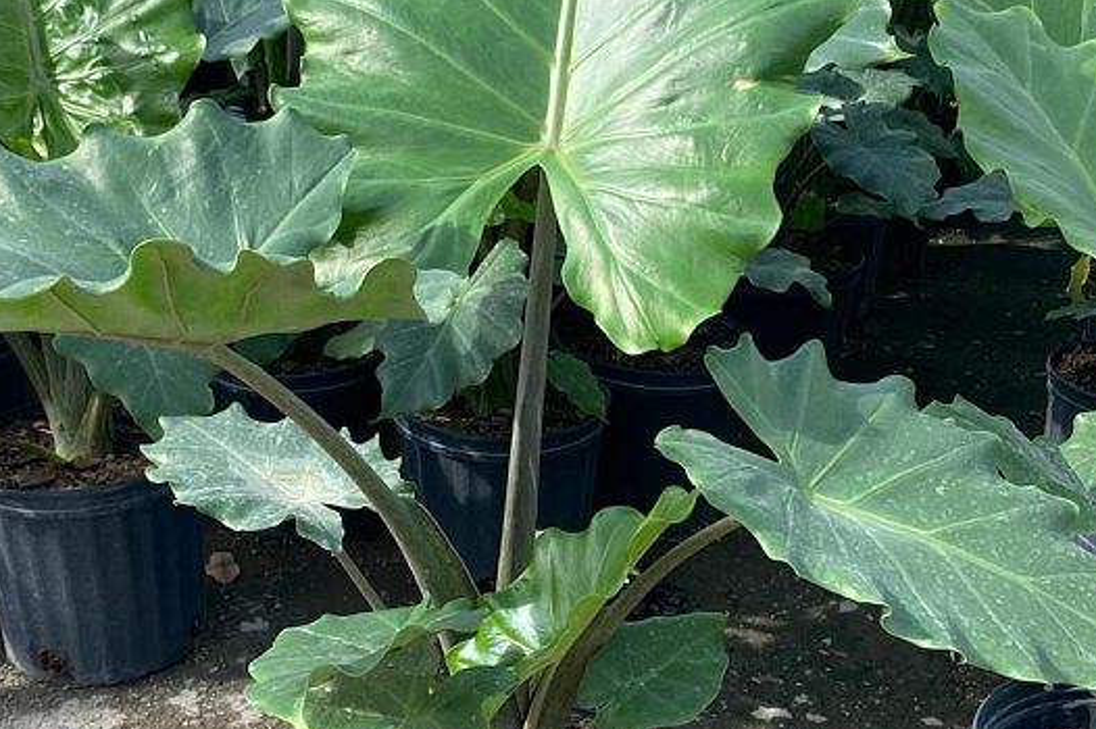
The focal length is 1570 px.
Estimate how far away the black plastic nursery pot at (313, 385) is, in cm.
285.4
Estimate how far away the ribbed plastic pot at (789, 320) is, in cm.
348.0
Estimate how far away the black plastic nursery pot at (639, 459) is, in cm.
287.9
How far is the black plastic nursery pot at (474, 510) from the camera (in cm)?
258.4
